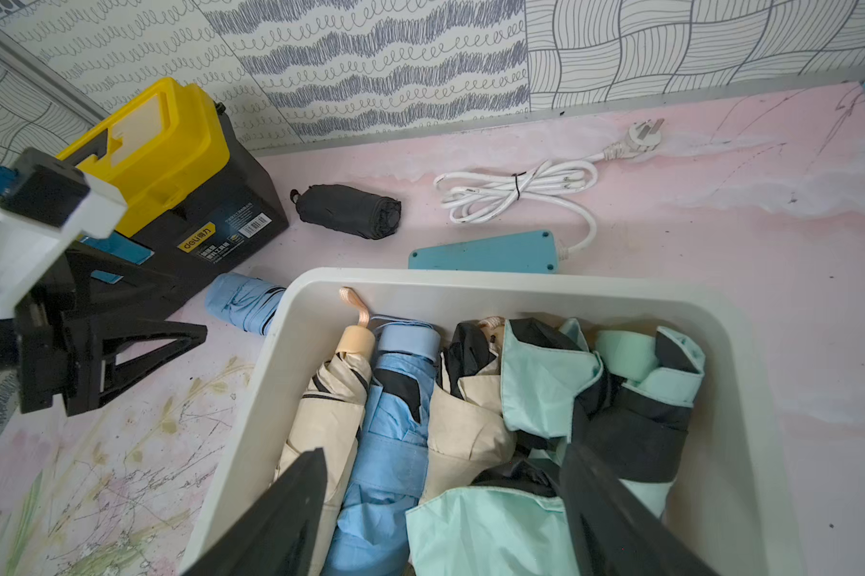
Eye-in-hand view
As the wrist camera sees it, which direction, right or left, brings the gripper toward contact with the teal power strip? right
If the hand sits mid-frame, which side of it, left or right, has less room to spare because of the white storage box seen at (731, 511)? right
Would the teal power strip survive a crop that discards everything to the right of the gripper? no
